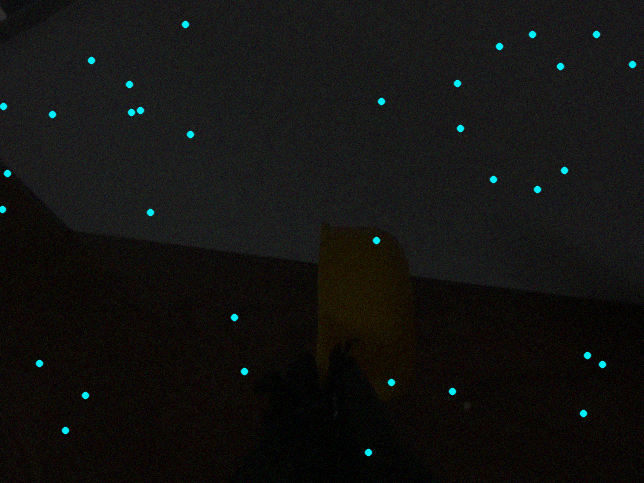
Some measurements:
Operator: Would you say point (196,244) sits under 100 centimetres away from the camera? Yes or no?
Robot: Yes
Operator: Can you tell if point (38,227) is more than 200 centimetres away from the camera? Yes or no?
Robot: No
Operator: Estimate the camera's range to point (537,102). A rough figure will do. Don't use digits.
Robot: Twenty-eight centimetres
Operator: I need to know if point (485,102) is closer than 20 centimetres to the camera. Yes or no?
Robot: No
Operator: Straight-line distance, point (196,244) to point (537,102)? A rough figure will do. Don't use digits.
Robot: Fifty-three centimetres
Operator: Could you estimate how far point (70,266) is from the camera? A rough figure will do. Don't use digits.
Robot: Eighty-two centimetres
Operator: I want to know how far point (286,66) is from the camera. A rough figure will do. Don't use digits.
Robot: Thirty-five centimetres
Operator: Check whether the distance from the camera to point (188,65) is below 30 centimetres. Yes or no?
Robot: No
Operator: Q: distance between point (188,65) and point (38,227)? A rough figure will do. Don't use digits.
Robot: Seventy centimetres
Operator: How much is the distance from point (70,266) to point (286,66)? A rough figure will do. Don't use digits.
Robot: Sixty-eight centimetres
